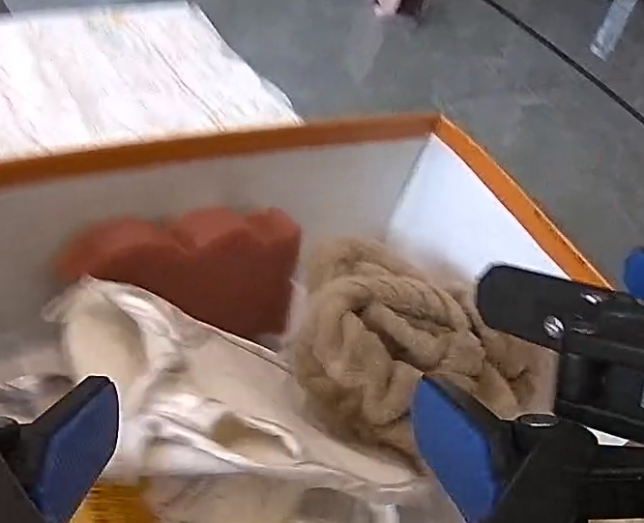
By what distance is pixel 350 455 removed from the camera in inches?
10.27

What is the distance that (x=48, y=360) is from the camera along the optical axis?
0.332 metres

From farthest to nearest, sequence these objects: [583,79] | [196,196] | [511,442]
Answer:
[583,79] → [196,196] → [511,442]

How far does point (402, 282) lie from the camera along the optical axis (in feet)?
1.055

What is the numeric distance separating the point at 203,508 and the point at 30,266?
13.2cm

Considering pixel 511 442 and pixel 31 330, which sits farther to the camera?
pixel 31 330

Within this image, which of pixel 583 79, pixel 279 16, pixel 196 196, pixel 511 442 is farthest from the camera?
pixel 583 79

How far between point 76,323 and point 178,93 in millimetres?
298

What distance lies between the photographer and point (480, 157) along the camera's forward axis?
38.7 centimetres

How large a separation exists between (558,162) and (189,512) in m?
1.449

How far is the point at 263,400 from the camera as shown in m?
0.259

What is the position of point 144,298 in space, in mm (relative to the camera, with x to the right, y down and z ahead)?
(-70, 15, 279)

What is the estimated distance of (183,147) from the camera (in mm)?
308

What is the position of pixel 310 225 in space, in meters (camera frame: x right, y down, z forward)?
(-0.006, -0.020, 0.406)

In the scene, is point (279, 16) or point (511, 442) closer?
point (511, 442)

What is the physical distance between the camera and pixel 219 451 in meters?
0.233

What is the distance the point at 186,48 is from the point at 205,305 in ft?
1.094

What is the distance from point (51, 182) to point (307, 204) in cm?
15.0

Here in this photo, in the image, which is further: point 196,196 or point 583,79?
point 583,79

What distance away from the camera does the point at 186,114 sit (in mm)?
517

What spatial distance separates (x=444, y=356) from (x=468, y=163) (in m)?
0.132

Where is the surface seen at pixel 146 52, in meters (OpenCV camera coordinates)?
(-0.144, -0.173, 0.569)

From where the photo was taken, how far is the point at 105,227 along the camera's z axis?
308 mm
